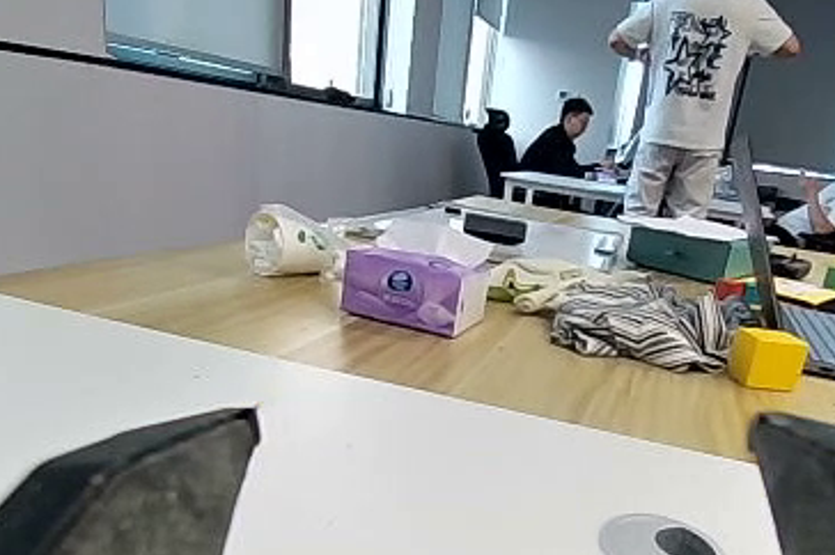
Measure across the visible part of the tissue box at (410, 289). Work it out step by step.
True size ≈ 13.3 cm
Edges: (345, 277), (484, 304)
Size in pixels = √((484 - 345)² + (304 - 277)²) = 142 px
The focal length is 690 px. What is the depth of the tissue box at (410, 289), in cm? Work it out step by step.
Depth = focal length · true size / size in pixels = 690 · 13.3 / 142 = 64.6 cm
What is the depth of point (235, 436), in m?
0.090
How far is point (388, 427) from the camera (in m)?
0.387
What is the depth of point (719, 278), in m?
1.025
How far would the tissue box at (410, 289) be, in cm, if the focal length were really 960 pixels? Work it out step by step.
Depth = focal length · true size / size in pixels = 960 · 13.3 / 142 = 89.9 cm
